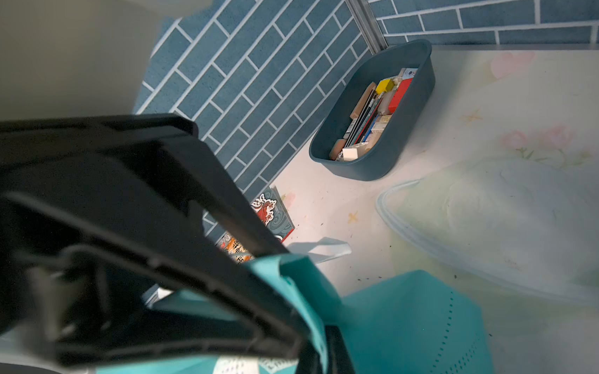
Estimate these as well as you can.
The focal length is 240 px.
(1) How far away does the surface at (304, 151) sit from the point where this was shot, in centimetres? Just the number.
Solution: 60.3
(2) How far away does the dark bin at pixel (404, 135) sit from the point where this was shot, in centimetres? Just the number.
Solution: 37.7
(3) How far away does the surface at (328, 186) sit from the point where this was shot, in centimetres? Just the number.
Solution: 46.4
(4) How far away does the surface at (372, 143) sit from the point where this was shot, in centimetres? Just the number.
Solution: 37.0
